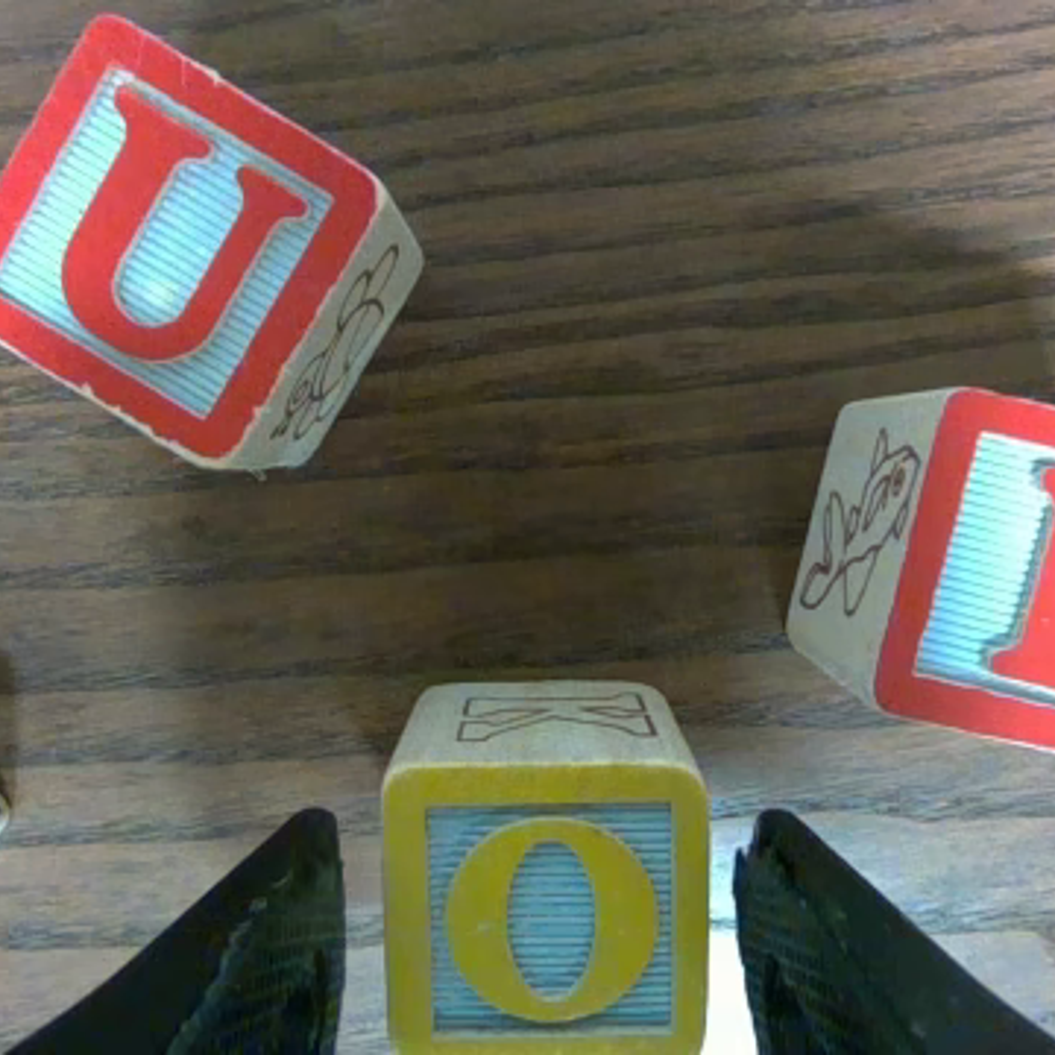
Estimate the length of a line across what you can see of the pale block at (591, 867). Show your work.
Real size ≈ 2.9 cm
Endpoints: (385, 867), (707, 867)
Size in the image = 707 - 385 = 322 px
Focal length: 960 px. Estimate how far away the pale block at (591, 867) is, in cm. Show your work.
Distance = focal length * real size / size in the image = 960 * 2.9 / 322 = 8.6 cm
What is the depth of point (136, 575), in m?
0.12
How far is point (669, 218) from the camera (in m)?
0.11
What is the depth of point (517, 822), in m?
0.09
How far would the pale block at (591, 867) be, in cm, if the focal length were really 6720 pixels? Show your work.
Distance = focal length * real size / size in the image = 6720 * 2.9 / 322 = 60.5 cm
